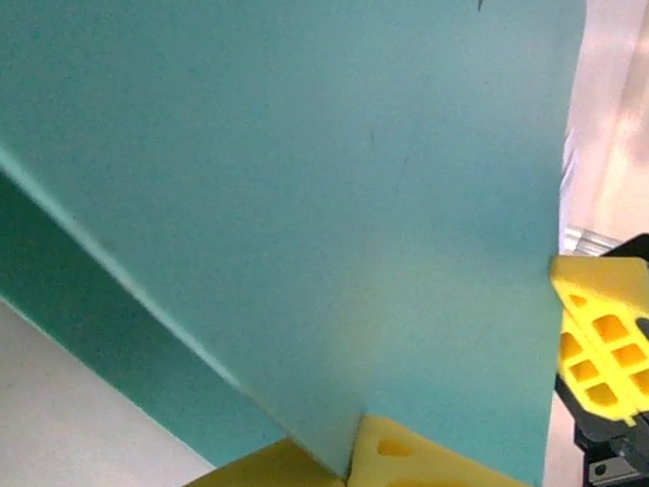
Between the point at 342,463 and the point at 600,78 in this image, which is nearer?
the point at 342,463

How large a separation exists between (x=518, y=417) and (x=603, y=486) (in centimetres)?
9.9

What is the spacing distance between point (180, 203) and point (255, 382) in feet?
0.083

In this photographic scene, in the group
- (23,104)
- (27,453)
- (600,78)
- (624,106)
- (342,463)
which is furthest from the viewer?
(624,106)

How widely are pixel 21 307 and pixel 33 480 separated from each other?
0.125ft

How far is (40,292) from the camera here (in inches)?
3.32

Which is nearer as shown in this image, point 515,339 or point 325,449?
point 325,449

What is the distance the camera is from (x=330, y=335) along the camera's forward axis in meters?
0.086

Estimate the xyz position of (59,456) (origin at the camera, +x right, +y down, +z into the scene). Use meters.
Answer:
(-0.049, 0.040, 0.104)

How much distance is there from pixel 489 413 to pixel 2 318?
120mm

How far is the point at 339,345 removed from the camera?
0.089 metres

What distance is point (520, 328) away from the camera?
0.577 feet

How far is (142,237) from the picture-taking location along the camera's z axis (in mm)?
58

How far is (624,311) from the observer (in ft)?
0.646

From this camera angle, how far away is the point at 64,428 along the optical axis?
0.102m

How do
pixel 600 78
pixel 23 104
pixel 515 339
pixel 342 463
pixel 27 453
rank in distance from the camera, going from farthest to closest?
pixel 600 78
pixel 515 339
pixel 27 453
pixel 342 463
pixel 23 104

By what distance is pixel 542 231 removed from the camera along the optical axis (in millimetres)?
201

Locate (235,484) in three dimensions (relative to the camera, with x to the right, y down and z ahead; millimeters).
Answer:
(-11, 31, 71)

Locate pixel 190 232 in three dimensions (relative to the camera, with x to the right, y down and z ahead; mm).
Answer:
(-15, -1, 63)

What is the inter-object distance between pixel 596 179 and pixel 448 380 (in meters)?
0.693

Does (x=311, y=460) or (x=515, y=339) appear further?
(x=515, y=339)

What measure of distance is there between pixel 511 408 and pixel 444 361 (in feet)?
0.189

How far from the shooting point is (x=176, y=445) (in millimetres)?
135
